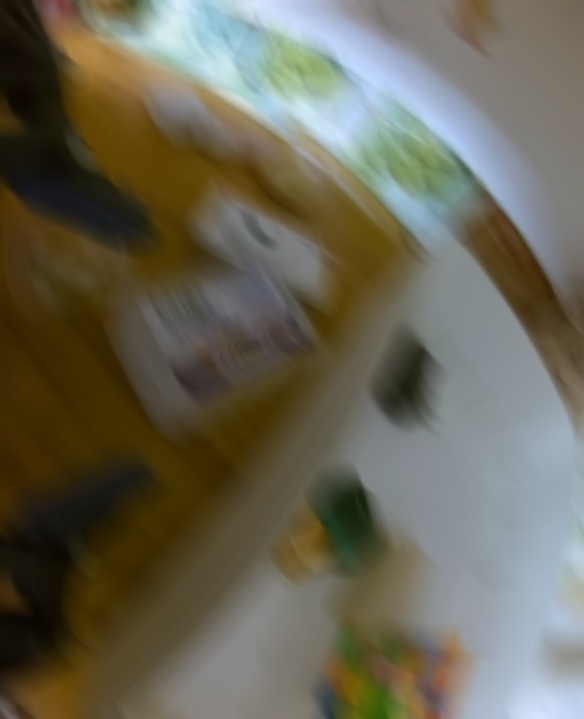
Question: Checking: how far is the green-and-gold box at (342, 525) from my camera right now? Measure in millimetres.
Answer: about 132 millimeters

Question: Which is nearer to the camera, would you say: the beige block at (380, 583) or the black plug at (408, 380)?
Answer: the beige block

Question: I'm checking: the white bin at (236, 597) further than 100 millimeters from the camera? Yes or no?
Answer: no

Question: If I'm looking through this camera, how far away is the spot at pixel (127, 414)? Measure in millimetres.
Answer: about 142 millimeters

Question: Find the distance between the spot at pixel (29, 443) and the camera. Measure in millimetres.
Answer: about 112 millimeters

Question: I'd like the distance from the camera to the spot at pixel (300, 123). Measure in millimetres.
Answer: about 361 millimeters

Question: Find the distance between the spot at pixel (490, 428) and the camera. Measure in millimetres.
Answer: about 269 millimeters

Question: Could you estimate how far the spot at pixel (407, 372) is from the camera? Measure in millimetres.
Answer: about 211 millimeters

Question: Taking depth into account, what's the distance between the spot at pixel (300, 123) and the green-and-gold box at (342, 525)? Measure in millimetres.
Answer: about 434 millimeters

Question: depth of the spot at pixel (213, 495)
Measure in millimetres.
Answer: about 147 millimeters

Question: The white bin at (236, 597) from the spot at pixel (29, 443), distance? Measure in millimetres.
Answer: about 116 millimeters

